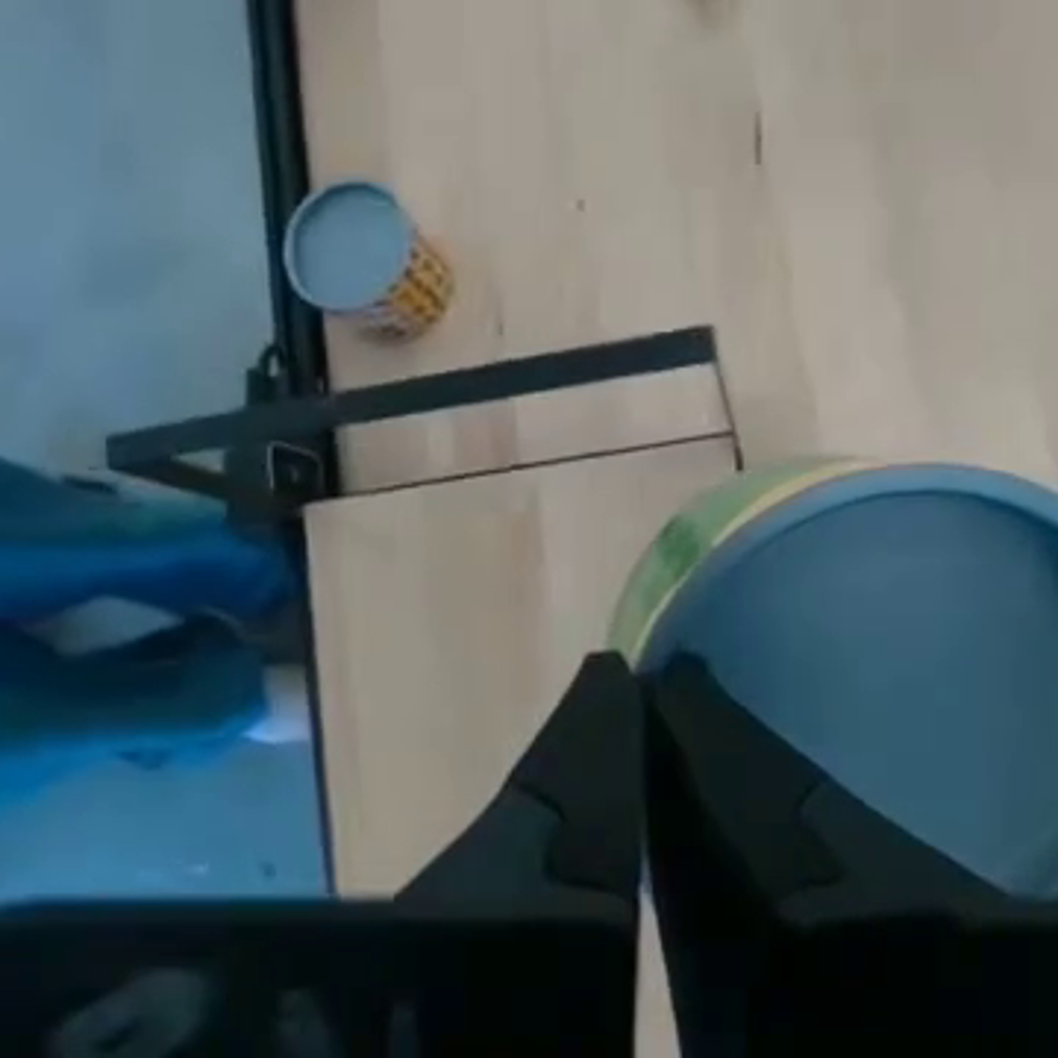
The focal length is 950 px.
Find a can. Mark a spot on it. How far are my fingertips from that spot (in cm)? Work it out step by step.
Where the fingertips would meet: pixel (651, 684), depth ≈ 10.9 cm
Can: pixel (365, 265), depth ≈ 43.6 cm
Forward = object depth - fingertip depth = 43.6 - 10.9 = 32.7 cm
Right of the fingertips ≈ -10.0 cm
Down from the fingertips ≈ -13.7 cm
Distance = √(forward² + right² + down²) = √(32.7² + (-10.0)² + (-13.7)²) = 36.8 cm
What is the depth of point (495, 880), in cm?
5.7
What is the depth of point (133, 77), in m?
1.530
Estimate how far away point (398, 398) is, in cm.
28.9
